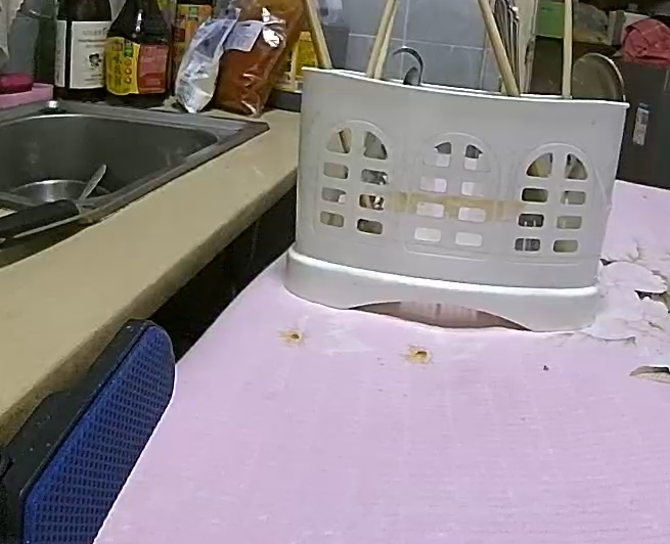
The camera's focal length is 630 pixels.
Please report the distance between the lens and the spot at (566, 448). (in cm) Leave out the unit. 23.8
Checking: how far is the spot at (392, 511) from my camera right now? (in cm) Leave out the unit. 20.6
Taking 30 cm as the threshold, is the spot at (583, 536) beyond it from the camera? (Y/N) N
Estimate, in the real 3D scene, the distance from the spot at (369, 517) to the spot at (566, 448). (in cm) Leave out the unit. 8.9
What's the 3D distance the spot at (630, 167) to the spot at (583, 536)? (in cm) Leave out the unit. 140.0
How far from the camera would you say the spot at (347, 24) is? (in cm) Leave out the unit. 89.8
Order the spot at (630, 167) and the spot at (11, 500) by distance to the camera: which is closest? spot at (11, 500)
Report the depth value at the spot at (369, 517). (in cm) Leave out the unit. 20.3
